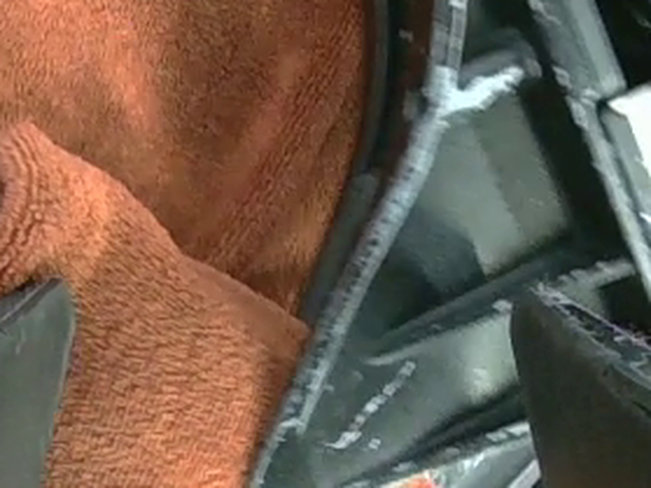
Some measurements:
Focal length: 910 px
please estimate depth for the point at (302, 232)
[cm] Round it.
approximately 21 centimeters

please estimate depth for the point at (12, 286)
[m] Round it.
approximately 0.14 meters

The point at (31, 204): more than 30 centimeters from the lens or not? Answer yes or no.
no

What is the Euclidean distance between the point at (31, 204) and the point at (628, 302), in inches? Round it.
approximately 4 inches

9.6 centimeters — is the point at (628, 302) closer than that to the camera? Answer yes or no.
no

